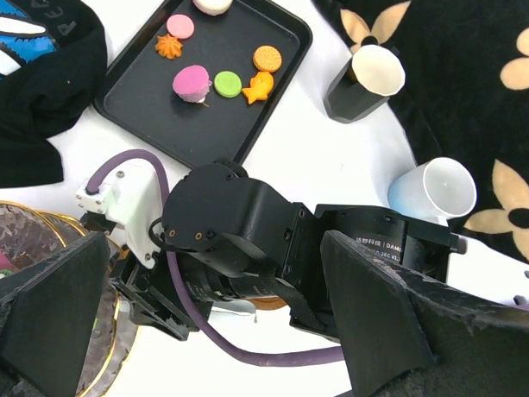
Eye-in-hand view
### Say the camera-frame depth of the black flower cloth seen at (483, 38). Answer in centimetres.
52.2 cm

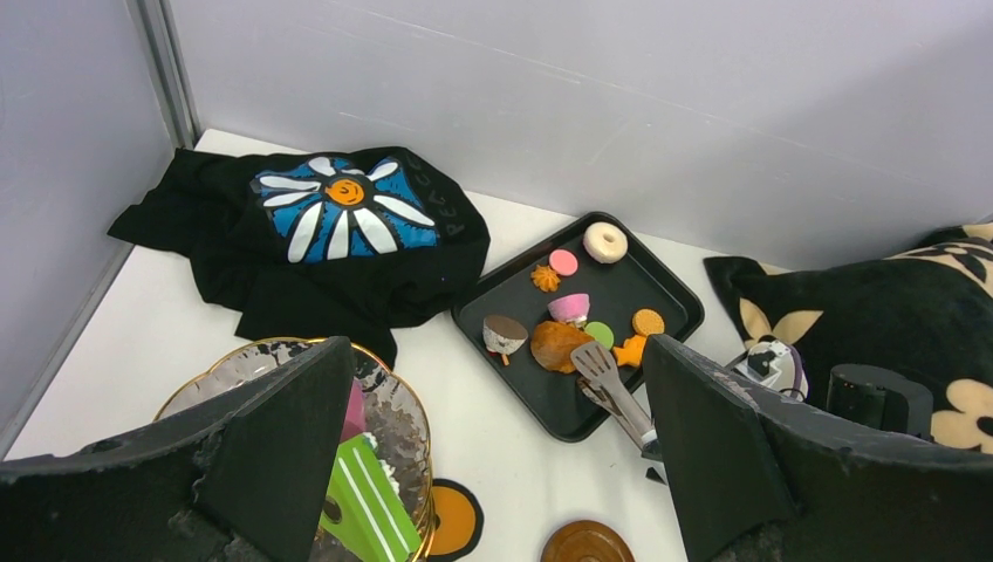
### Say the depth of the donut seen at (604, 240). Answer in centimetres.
76.4 cm

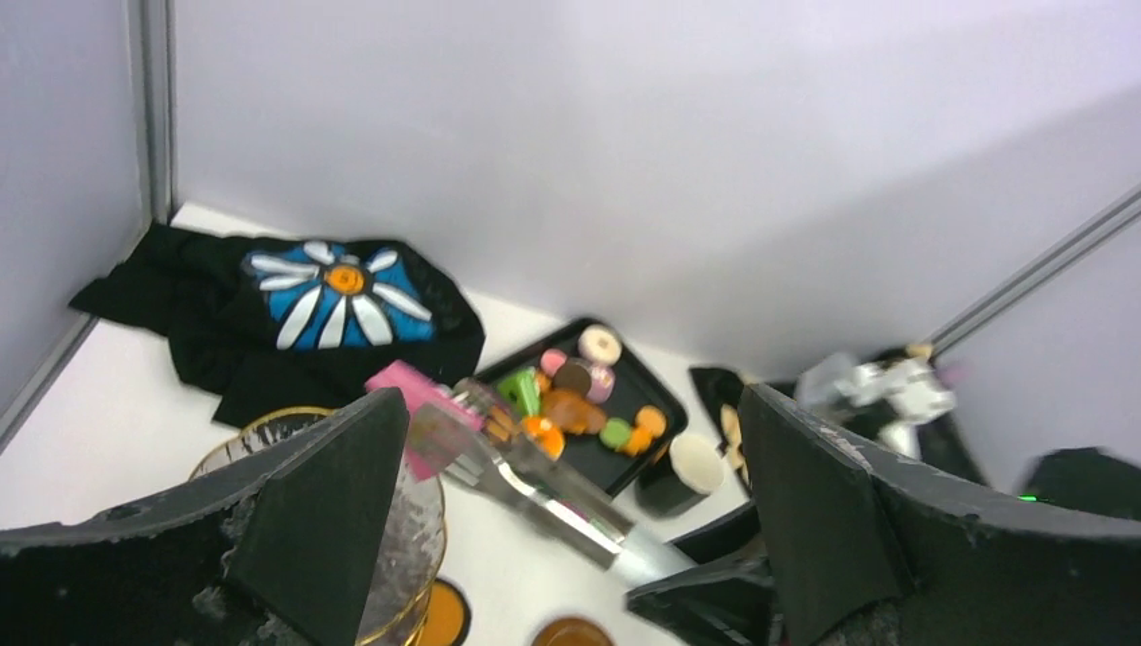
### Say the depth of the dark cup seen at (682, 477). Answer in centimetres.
70.3 cm

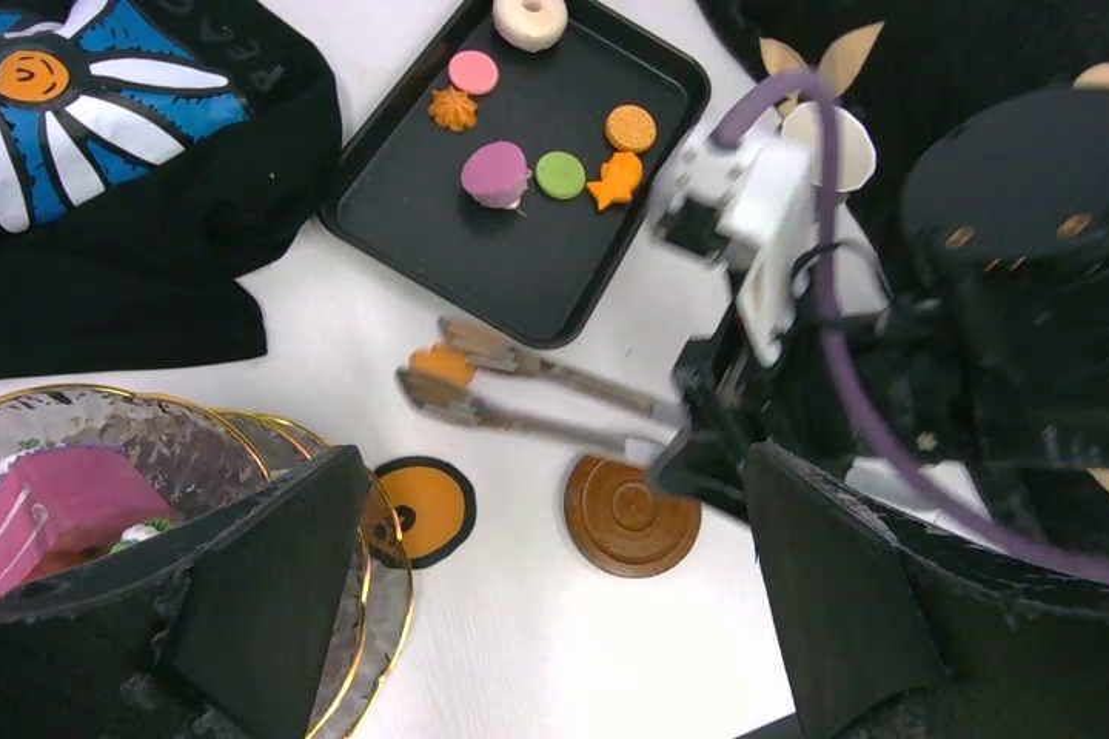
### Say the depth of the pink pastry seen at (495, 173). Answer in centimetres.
54.4 cm

